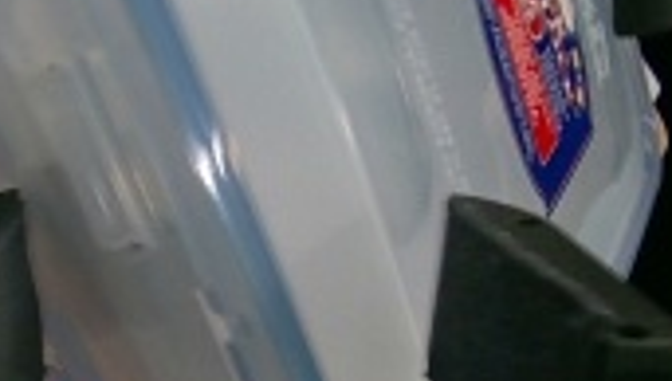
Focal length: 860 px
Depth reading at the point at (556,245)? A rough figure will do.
97 millimeters
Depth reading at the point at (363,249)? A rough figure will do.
137 millimeters
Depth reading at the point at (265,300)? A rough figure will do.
93 millimeters
